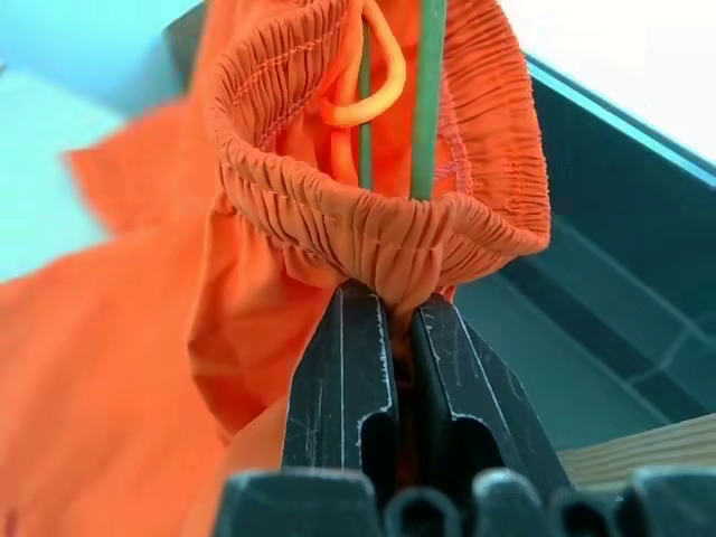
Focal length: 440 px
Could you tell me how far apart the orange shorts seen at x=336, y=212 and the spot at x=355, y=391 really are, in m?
~0.028 m.
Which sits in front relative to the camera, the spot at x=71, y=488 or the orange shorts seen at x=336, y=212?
The orange shorts seen at x=336, y=212.
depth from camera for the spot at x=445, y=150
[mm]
~140 mm.
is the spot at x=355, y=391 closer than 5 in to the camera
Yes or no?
Yes.
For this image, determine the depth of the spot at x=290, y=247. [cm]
~8.7 cm.
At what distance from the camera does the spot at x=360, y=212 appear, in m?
~0.070 m.
